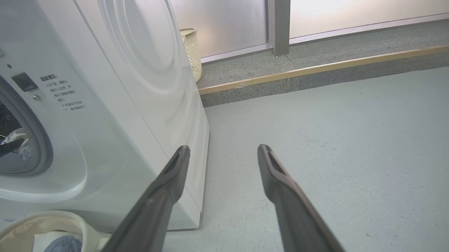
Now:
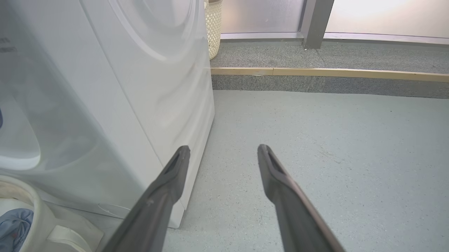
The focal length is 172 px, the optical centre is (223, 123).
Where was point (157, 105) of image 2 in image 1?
[165, 126]
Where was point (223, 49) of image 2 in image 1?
[206, 71]
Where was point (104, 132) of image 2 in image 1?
[136, 149]
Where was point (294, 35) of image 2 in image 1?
[264, 46]
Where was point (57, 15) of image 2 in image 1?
[103, 81]
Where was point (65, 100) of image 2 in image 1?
[111, 131]
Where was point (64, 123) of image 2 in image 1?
[108, 148]
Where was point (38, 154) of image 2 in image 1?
[82, 181]
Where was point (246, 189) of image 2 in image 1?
[249, 185]
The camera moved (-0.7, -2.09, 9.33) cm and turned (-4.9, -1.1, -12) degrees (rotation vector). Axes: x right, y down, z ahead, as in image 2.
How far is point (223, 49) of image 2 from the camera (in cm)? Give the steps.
Same point in image 1: (206, 71)
Lens distortion: small
With the camera's turn undone = (206, 71) rotated by (4.9, 1.1, 12) degrees = (222, 52)
Disparity in y = 52 − 49 = 3 px, too small to triangulate
Estimated depth ≈ 100.2 cm
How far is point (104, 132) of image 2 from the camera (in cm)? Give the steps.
Same point in image 1: (136, 149)
Lens distortion: small
With the camera's turn undone = (136, 149) rotated by (4.9, 1.1, 12) degrees = (139, 116)
Disparity in x = 139 − 104 = 35 px
Pixels from centre = 139 − 223 = -84 px
Depth = (focal length × move right − pixels from centre × move ahead) ÷ disparity = (172 × (-0.7) − (-84) × 9.33) ÷ 35 = (-120.4 − (-783.72)) ÷ 35 = 663.32 ÷ 35 = 19.0 cm
